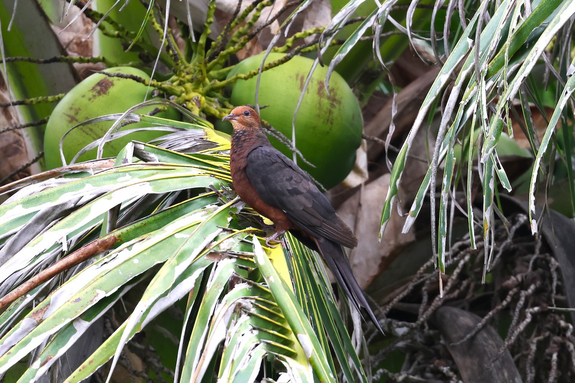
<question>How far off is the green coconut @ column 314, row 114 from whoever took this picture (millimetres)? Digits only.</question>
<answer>1034</answer>
